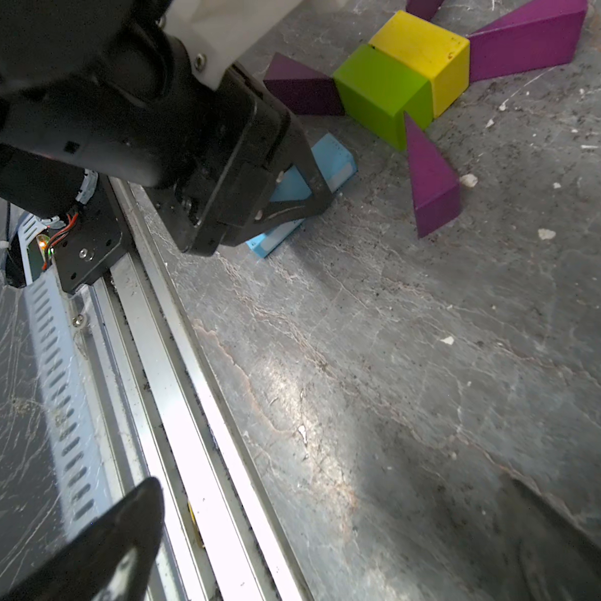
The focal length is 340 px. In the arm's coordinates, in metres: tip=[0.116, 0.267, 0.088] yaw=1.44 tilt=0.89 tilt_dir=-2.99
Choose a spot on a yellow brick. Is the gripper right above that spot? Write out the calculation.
Yellow brick: at (412, 40)
Spot straight below the gripper: (390, 474)
Gap right in the image ~ 0.033 m
Gap up in the image ~ 0.226 m
Image right, in the arm's axes = (cos(yaw), sin(yaw)) = (cos(1.44), sin(1.44)) = (0.130, 0.991)
Image up, in the arm's axes = (-sin(yaw), cos(yaw)) = (-0.991, 0.130)
Move = gap right * image right + gap up * image up = 0.033 * (0.130, 0.991) + 0.226 * (-0.991, 0.130) = (-0.220, 0.062) m
Target = tip + move = (0.116, 0.267) + (-0.220, 0.062) = (-0.104, 0.329) m
Distance to move = sqrt((-0.220)**2 + 0.062**2) = 0.229 m
Lined up (within 0.02 m)? 0.229 >= 0.02, so no
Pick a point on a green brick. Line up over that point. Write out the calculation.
Green brick: at (382, 90)
Spot straight below the gripper: (390, 474)
Gap right in the image ~ 0.013 m, ignoring height (the point only appears left of the landing spot because of the viewpoint)
Gap up in the image ~ 0.195 m
Image right, in the arm's axes = (cos(yaw), sin(yaw)) = (cos(1.44), sin(1.44)) = (0.130, 0.991)
Image up, in the arm's axes = (-sin(yaw), cos(yaw)) = (-0.991, 0.130)
Move = gap right * image right + gap up * image up = 0.013 * (0.130, 0.991) + 0.195 * (-0.991, 0.130) = (-0.192, 0.038) m
Target = tip + move = (0.116, 0.267) + (-0.192, 0.038) = (-0.076, 0.305) m
Distance to move = sqrt((-0.192)**2 + 0.038**2) = 0.196 m
Already lined up (within 0.02 m)? 0.196 >= 0.02, so no
